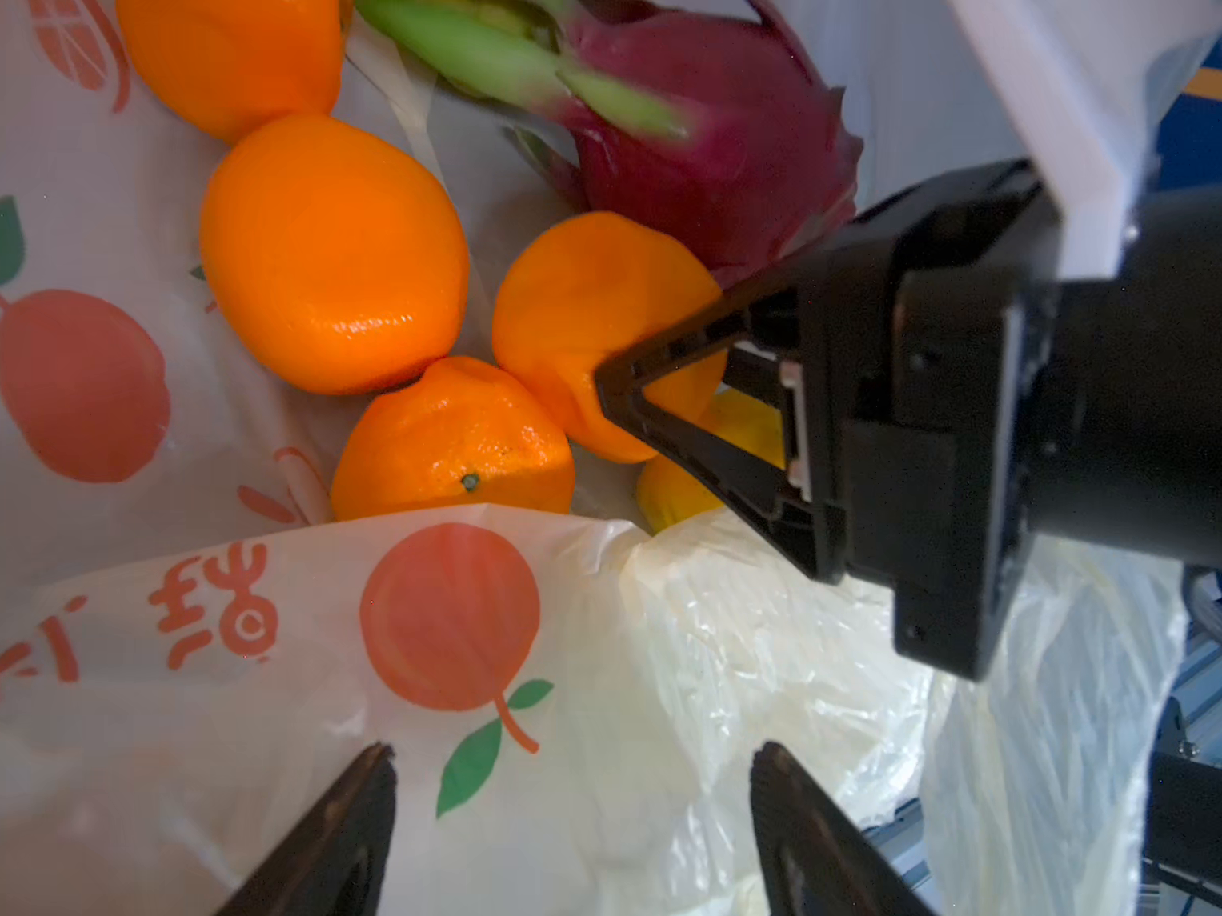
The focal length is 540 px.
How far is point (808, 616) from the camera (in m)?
0.14
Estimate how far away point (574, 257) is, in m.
0.16
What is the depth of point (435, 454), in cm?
15.0
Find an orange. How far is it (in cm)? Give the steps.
Position in the image: (330, 226)
Edge pixels: (222, 310), (447, 197)
Size in the image = sqrt((447 - 222)^2 + (310 - 197)^2) = 252 px
True size: about 6.9 cm
Depth = focal length * true size / size in the image = 540 * 6.9 / 252 = 14.8 cm
